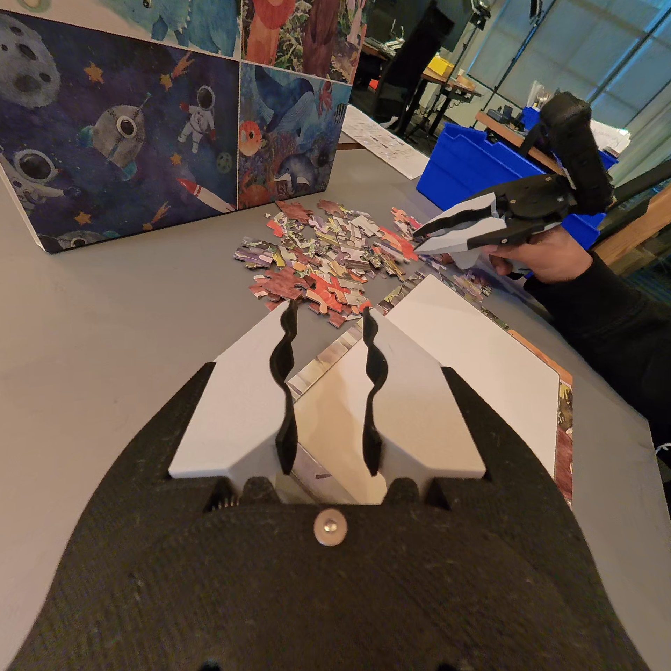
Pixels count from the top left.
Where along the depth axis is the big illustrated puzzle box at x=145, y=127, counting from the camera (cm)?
It's 18.0 cm away.
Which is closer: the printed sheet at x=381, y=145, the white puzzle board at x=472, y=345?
The white puzzle board is nearer the lens.
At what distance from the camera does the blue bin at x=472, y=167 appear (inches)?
Looks like 17.5 in.
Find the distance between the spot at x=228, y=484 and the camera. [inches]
2.4 in or so.
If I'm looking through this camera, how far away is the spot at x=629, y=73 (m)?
The camera is 4.143 m from the spot at x=629, y=73.
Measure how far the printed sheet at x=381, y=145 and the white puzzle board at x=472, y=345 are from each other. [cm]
I get 52.2 cm.
